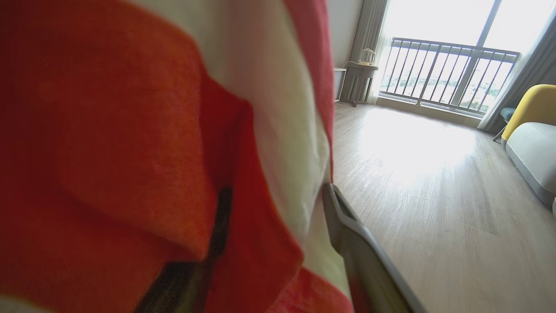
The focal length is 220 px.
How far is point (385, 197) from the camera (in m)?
1.120
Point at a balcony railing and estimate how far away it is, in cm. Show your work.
Pixel: (441, 74)
Edges: (442, 108), (455, 43)
Apparent size = √((455 - 442)² + (108 - 43)²) = 66 px
Actual size ≈ 87.2 cm
Distance from the camera = focal length · actual size / apparent size = 220 · 87.2 / 66 = 290.7 cm
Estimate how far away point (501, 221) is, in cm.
102.1
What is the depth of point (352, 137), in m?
1.917
